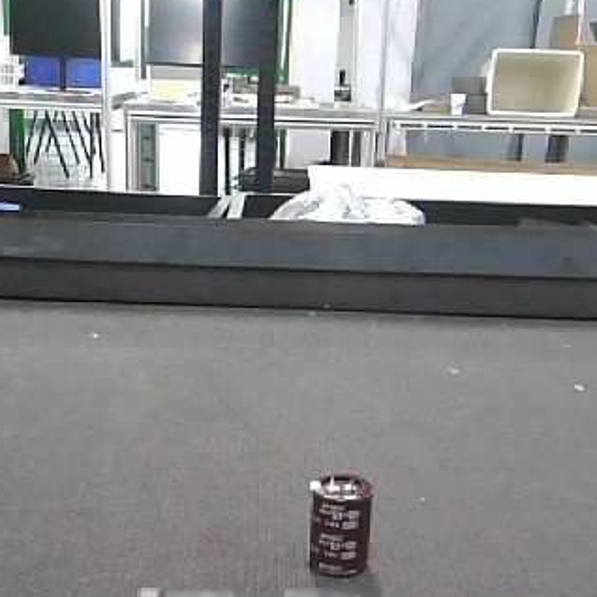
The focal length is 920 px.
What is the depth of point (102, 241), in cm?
86.4
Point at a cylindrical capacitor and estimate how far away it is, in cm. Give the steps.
Location: (340, 498)
Opposite edges: (339, 575), (342, 474)
Size in the image = √((342 − 339)² + (575 − 474)²) = 101 px
Physical size ≈ 4.9 cm
Distance = focal length × physical size ÷ size in the image = 920 × 4.9 ÷ 101 = 44.6 cm
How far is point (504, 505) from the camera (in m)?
0.525
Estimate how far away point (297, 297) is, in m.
0.887
